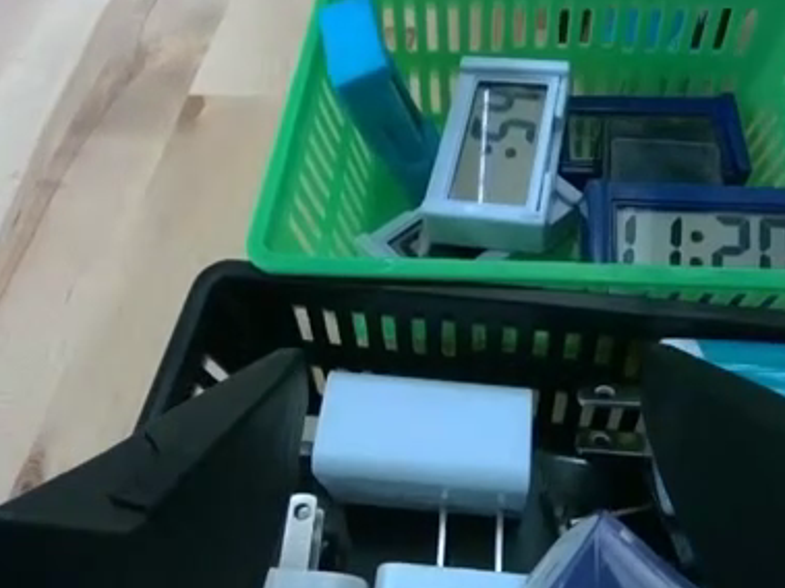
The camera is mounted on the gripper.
What is the vertical displacement of the green basket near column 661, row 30 from the gripper axis in the gripper's own frame? Answer: up by 50 millimetres
Distance, please: fingertips to the blue block near column 398, row 133. Answer: 99 millimetres
Looking at the gripper, is the green basket off to its left or its right? Answer: right
Report the depth value at the green basket. Answer: 212 millimetres
